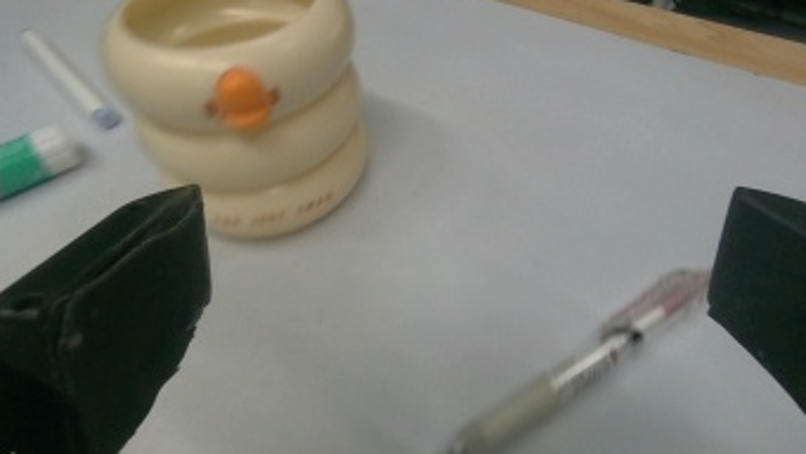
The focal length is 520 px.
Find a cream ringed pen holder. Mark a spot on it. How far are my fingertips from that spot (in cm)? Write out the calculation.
Where the fingertips would meet: pixel (446, 207), depth ≈ 11.2 cm
Cream ringed pen holder: pixel (216, 79), depth ≈ 18.0 cm
Forward = object depth − fingertip depth = 18.0 − 11.2 = 6.8 cm
Right of the fingertips ≈ -7.5 cm
Down from the fingertips ≈ -4.1 cm
Total distance = √(forward² + right² + down²) = √(6.8² + (-7.5)² + (-4.1)²) = 10.9 cm
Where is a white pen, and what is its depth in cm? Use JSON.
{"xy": [57, 65], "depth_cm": 35.1}
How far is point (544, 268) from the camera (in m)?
0.23
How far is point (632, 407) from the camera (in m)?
0.19
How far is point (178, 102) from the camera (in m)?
0.18
